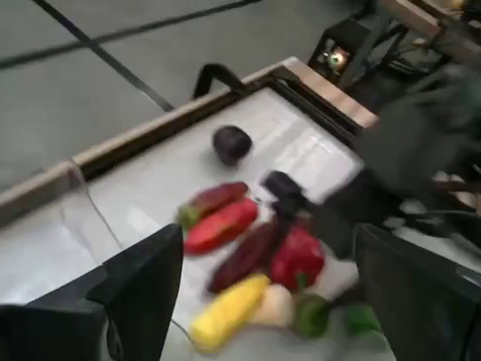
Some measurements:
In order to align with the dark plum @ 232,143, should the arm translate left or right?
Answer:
left
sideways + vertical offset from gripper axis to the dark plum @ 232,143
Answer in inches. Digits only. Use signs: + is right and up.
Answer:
-0.8, -2.3
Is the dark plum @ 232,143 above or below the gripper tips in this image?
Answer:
above
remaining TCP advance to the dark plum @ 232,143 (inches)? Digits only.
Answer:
15.7
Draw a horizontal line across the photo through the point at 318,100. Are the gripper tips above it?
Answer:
no
